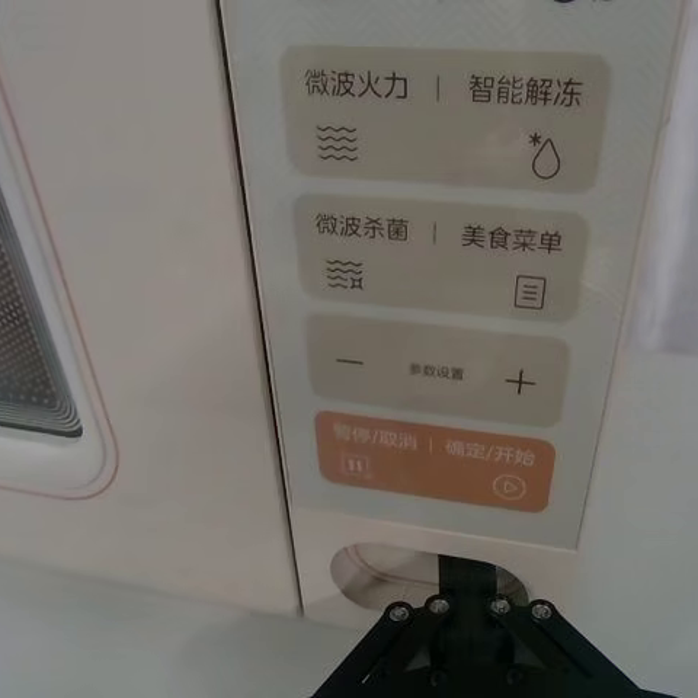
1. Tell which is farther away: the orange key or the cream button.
The cream button.
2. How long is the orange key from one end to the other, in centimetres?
5.9 centimetres.
